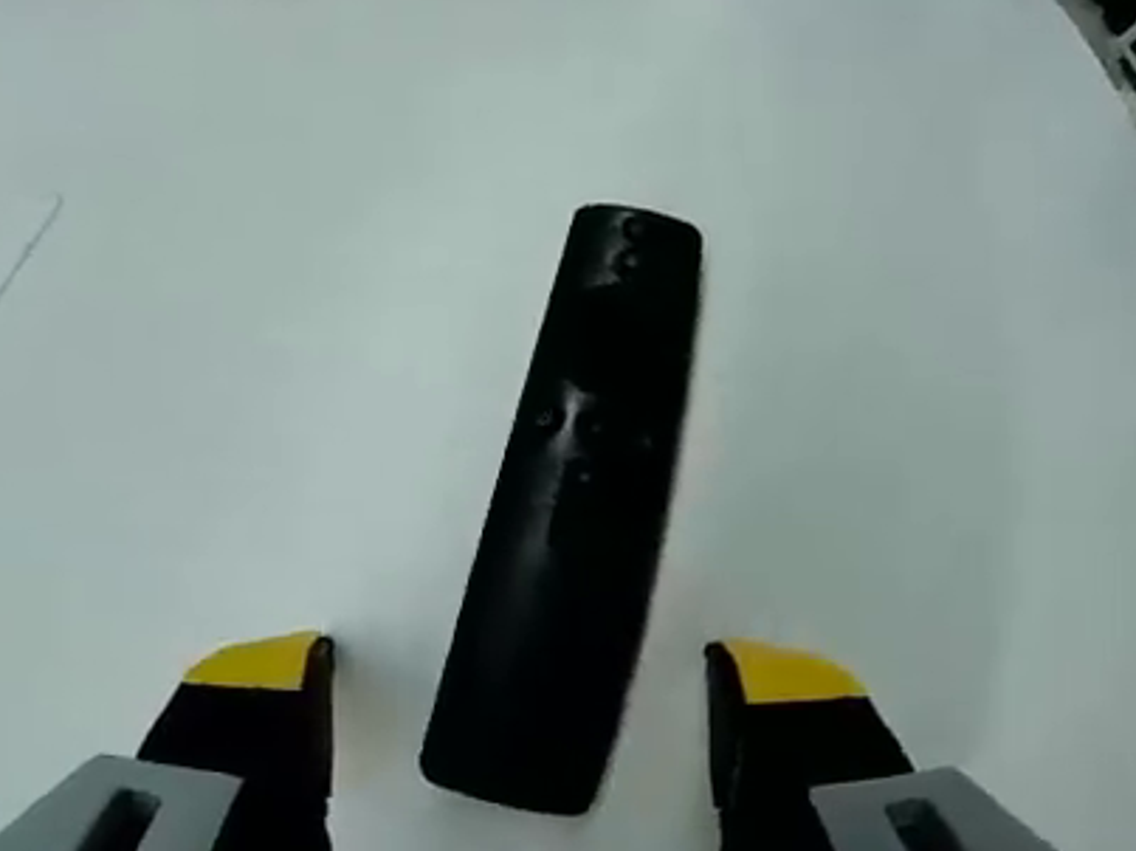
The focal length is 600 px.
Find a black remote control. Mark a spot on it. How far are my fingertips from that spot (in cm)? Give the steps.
Where the fingertips would meet: pixel (519, 575), depth: about 12.4 cm
Black remote control: pixel (565, 500), depth: about 13.1 cm
Forward = object depth - fingertip depth = 13.1 - 12.4 = 0.7 cm
Right of the fingertips: about 1.0 cm
Down from the fingertips: about -1.6 cm
Total distance = sqrt(forward^2 + right^2 + down^2) = sqrt(0.7^2 + 1.0^2 + (-1.6)^2) = 2.0 cm
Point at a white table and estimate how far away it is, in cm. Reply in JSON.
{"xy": [218, 215], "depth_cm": 18.9}
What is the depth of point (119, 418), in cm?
15.3
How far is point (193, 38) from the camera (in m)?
0.249
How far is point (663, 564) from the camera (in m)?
0.138
